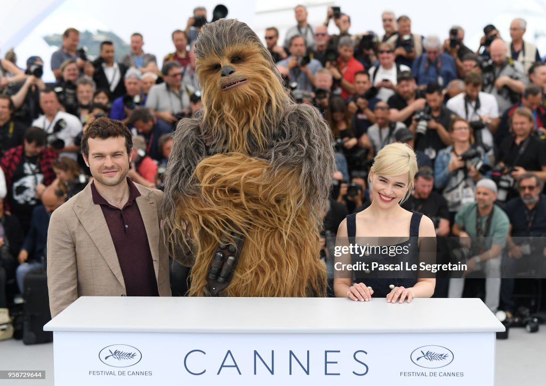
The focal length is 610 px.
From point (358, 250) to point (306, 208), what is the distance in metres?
0.24

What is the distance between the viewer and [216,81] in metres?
2.10

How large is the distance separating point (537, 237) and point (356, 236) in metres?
2.58

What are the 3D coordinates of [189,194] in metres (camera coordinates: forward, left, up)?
(2.10, 0.29, 0.00)

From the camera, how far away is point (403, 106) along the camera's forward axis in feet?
16.0

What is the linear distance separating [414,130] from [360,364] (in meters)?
3.18

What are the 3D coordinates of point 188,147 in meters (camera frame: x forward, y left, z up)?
(2.14, 0.30, 0.16)

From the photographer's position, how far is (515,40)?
5180mm

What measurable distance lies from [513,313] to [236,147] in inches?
122

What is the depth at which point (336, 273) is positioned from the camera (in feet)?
7.18

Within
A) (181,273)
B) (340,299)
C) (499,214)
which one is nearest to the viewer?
(340,299)

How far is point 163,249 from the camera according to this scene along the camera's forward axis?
7.26 feet

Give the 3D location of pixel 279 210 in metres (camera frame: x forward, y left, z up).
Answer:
(2.10, -0.02, -0.06)

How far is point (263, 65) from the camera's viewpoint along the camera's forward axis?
6.97 feet

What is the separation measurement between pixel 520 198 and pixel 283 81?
8.66ft

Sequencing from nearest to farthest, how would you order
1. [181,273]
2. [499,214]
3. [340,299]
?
[340,299] < [181,273] < [499,214]

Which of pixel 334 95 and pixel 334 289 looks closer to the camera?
pixel 334 289

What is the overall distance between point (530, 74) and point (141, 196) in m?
3.78

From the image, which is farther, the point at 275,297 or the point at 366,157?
the point at 366,157

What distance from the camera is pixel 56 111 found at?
15.8ft

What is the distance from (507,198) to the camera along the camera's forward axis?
447 cm

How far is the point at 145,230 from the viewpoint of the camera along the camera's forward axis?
85.7 inches

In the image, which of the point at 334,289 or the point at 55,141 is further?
the point at 55,141
